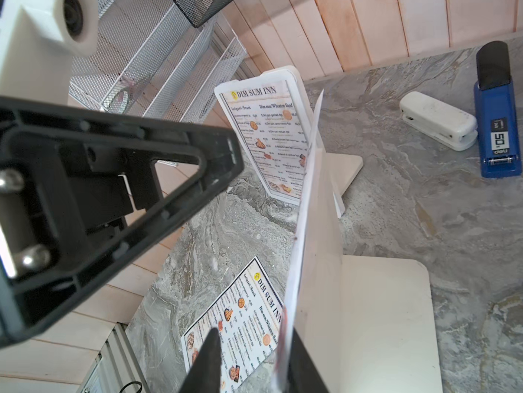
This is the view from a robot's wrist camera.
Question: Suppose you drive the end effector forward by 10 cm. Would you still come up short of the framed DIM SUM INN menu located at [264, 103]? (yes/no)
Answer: yes

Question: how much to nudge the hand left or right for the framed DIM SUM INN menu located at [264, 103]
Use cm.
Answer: right by 1.1

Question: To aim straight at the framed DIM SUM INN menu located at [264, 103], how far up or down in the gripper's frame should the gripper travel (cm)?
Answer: up by 4.7

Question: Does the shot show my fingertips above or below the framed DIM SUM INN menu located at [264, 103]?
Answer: below

